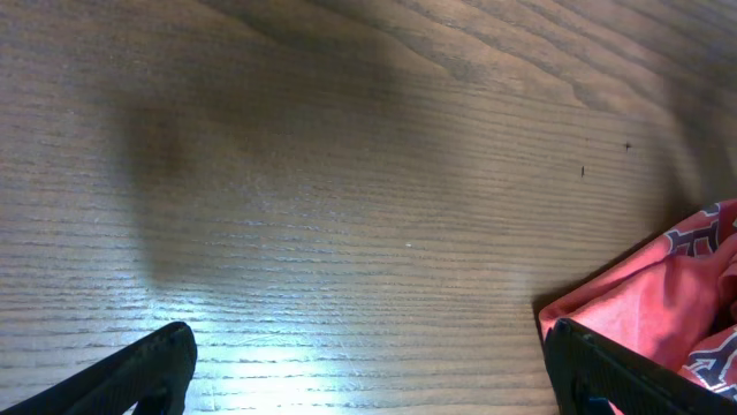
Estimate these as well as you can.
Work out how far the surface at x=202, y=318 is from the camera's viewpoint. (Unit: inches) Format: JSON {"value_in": 6.1}
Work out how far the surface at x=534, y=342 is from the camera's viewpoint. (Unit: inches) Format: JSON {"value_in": 8.5}
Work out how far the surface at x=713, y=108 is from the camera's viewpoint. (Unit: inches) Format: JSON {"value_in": 9.9}
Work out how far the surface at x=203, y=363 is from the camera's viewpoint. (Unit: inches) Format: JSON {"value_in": 6.1}
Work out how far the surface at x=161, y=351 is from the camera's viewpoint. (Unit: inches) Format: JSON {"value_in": 3.2}
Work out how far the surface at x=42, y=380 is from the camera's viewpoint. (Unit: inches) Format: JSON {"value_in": 5.4}
